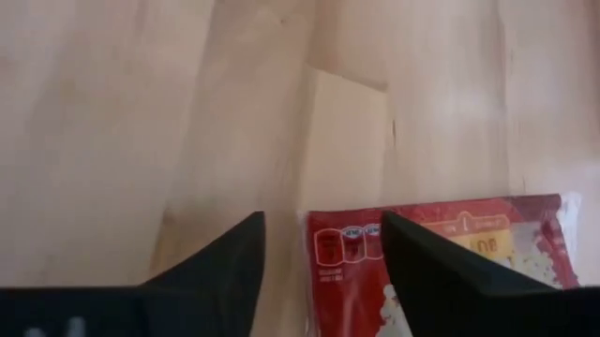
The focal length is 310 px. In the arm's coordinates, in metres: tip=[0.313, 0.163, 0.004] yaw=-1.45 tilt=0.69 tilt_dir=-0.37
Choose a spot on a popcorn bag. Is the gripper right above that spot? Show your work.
Popcorn bag: pixel (517, 229)
Going straight down, the gripper lands at: (311, 224)
Error right in the picture: about 0.118 m
Error up in the picture: about 0.000 m
Picture right, in the arm's axes = (cos(yaw), sin(yaw)) = (cos(-1.45), sin(-1.45)) = (0.121, -0.993)
Picture up, in the arm's axes = (-sin(yaw), cos(yaw)) = (0.993, 0.121)
Move = error right * picture right + error up * picture up = 0.118 * (0.121, -0.993) + 0.000 * (0.993, 0.121) = (0.014, -0.117) m
Goal = tip + move = (0.313, 0.163) + (0.014, -0.117) = (0.327, 0.046) m
Length of the move = sqrt(0.014^2 + (-0.117)^2) = 0.118 m
Lined up (within 0.02 m)? 0.118 >= 0.02, so no
